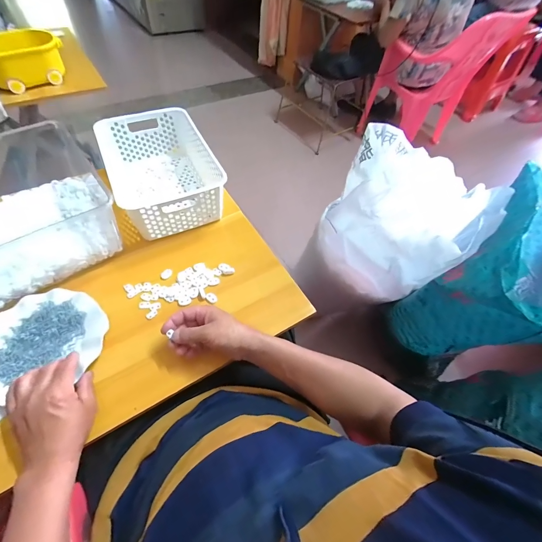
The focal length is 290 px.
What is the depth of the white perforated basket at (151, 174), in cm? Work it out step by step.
Edge pixels: (147, 111), (184, 231)
Physical size ~ 28.1 cm
Apparent size = sqrt((184 - 147)**2 + (231 - 111)**2) = 126 px
Distance = focal length * physical size / apparent size = 290 * 28.1 / 126 = 64.7 cm
